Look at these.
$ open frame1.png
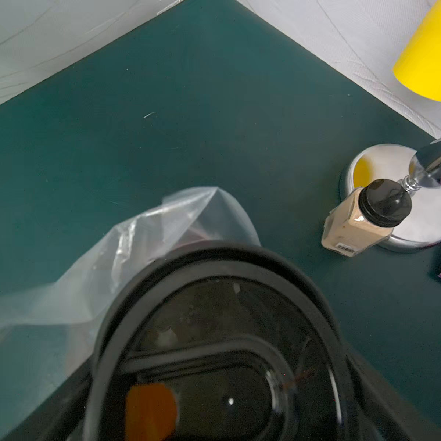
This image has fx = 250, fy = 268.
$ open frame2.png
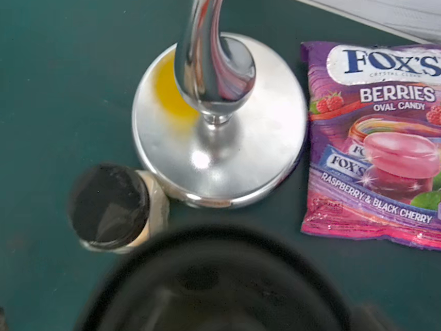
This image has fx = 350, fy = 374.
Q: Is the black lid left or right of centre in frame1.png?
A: right
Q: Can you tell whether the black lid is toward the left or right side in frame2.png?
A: left
